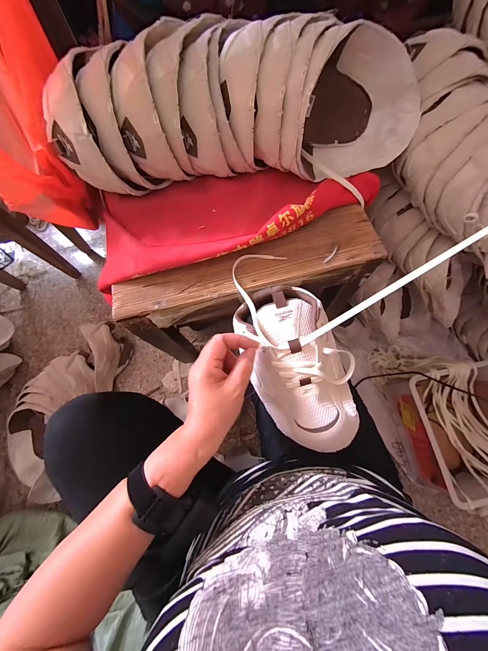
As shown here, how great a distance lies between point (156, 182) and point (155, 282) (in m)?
0.17

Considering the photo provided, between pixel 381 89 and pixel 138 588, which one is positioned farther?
pixel 381 89

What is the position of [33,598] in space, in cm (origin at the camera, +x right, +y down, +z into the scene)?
(-17.8, 23.2, 21.7)

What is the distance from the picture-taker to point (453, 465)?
2.235 ft

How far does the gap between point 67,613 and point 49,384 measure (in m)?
0.62

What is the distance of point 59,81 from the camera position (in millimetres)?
318

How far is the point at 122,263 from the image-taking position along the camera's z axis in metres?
0.39

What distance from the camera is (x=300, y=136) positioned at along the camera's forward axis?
0.35 metres

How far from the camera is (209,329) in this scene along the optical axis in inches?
34.44

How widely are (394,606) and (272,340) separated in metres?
0.25

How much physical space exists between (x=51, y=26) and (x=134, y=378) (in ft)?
2.42

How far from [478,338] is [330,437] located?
2.271 feet

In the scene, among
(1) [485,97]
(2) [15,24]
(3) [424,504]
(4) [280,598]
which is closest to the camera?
(4) [280,598]

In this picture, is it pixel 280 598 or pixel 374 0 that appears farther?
pixel 374 0

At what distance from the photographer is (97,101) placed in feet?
1.06

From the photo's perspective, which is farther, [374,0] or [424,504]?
[424,504]

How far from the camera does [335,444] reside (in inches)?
12.74

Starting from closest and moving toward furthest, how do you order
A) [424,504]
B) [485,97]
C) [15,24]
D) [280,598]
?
1. [280,598]
2. [15,24]
3. [485,97]
4. [424,504]

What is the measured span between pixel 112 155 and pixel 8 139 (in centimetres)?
13.6

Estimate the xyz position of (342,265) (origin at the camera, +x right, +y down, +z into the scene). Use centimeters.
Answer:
(15.1, -9.2, 39.5)

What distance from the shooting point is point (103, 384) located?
0.75 meters

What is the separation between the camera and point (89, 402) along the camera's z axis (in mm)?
368

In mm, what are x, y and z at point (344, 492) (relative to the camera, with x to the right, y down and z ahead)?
(107, 178, 272)
